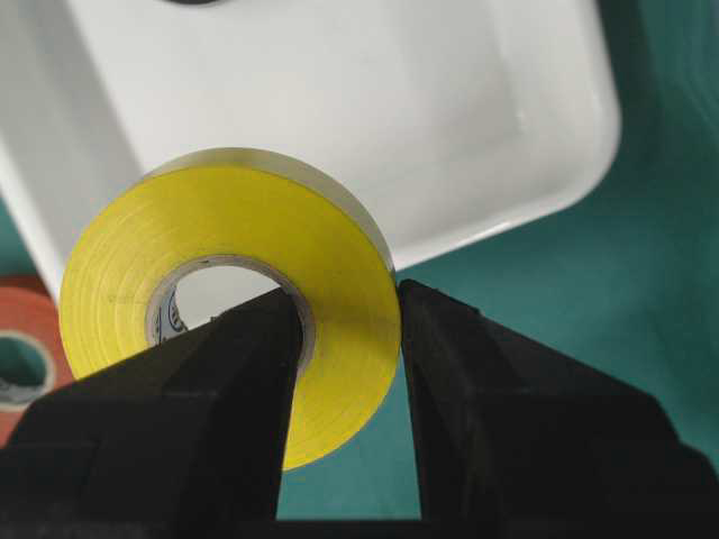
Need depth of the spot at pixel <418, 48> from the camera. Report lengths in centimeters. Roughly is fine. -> It's 30 cm away.
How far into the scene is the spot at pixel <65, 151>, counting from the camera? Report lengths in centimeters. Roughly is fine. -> I'd say 29 cm.
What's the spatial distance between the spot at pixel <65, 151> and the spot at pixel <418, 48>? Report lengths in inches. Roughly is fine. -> Best guess: 6 in.
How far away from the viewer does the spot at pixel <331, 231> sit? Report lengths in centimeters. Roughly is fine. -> The camera is 14 cm from the spot at pixel <331, 231>.
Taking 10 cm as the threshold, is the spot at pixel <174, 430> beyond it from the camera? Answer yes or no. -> No.
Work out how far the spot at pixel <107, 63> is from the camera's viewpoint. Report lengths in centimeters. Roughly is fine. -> Roughly 29 cm.
